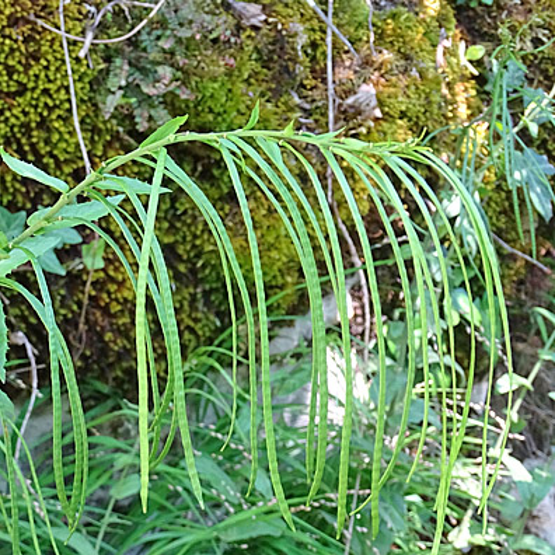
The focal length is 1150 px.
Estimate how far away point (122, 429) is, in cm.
75.0
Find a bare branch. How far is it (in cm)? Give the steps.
Position in the image: (34, 386)
Edges: (16, 461), (24, 334)
Apparent size = √((24 - 16)² + (461 - 334)²) = 127 px
True size ≈ 7.6 cm
Depth = focal length · true size / apparent size = 1150 · 7.6 / 127 = 68.8 cm
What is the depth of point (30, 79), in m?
0.656
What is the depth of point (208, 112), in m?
0.702
